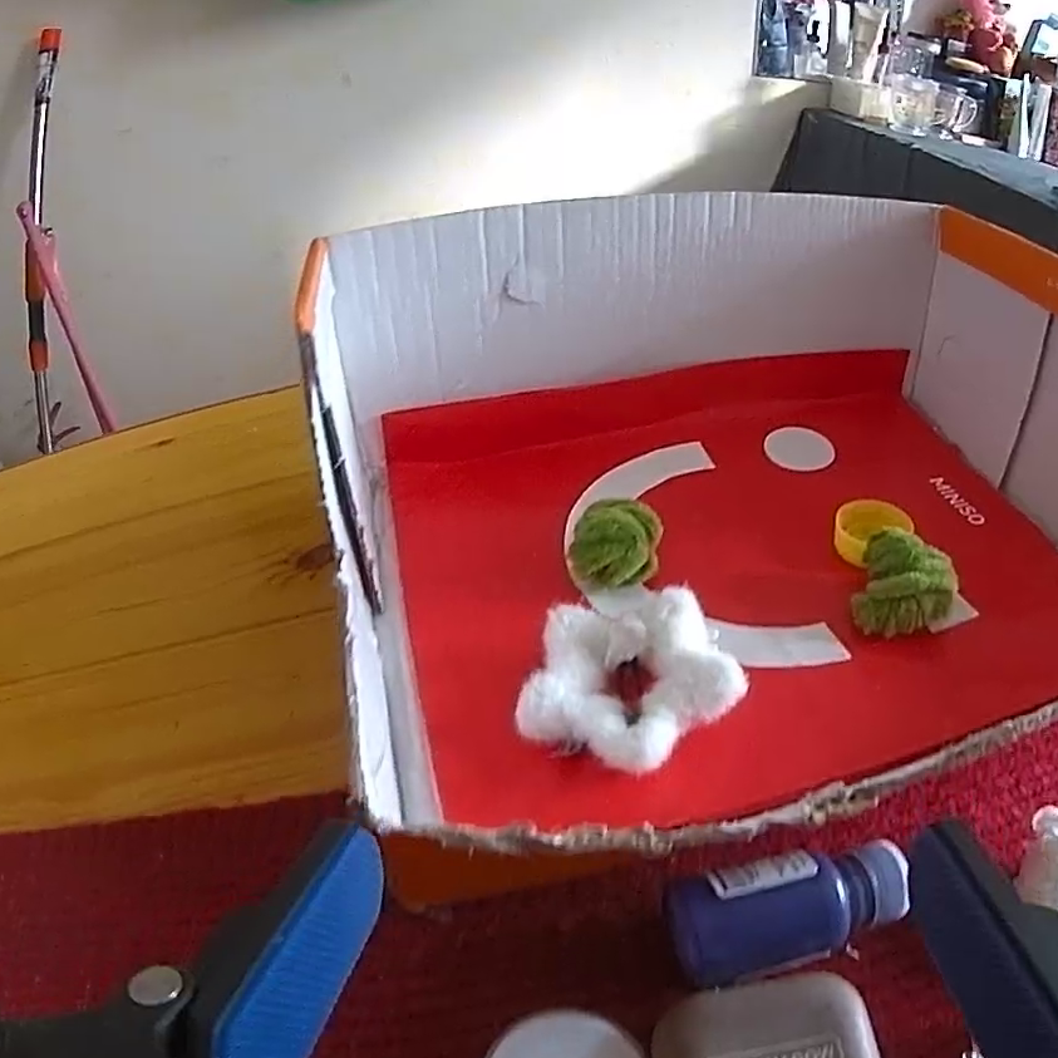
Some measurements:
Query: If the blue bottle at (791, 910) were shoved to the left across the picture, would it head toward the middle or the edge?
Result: The middle.
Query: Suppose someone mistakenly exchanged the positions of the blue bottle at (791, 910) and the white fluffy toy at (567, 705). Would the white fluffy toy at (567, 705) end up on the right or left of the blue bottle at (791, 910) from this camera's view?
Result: Right.
